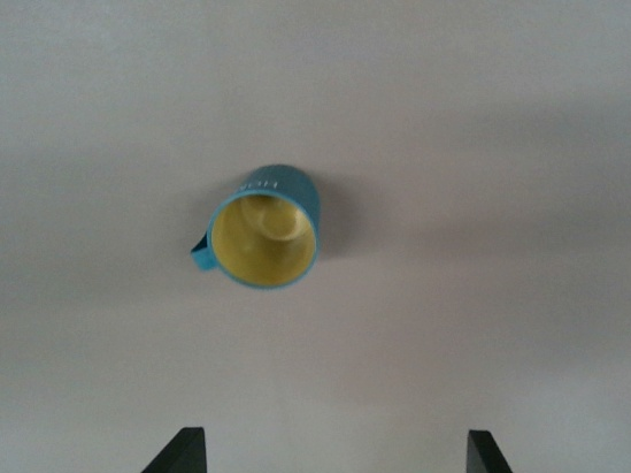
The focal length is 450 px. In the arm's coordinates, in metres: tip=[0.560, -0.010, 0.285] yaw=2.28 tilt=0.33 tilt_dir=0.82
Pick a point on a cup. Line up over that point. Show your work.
Cup: pixel (261, 238)
Where the gripper would land: (343, 210)
Gap right in the picture ≈ -0.081 m
Gap up in the picture ≈ -0.027 m
Picture right, in the arm's axes = (cos(yaw), sin(yaw)) = (cos(2.28), sin(2.28)) = (-0.651, 0.759)
Picture up, in the arm's axes = (-sin(yaw), cos(yaw)) = (-0.759, -0.651)
Move = gap right · picture right + gap up · picture up = -0.081 · (-0.651, 0.759) + (-0.027) · (-0.759, -0.651) = (0.073, -0.044) m
Goal = tip + move = (0.560, -0.010) + (0.073, -0.044) = (0.633, -0.054) m
Length of the move = √(0.073² + (-0.044)²) = 0.085 m
Lined up before the move (within 0.02 m)? 0.085 ≥ 0.02, so no
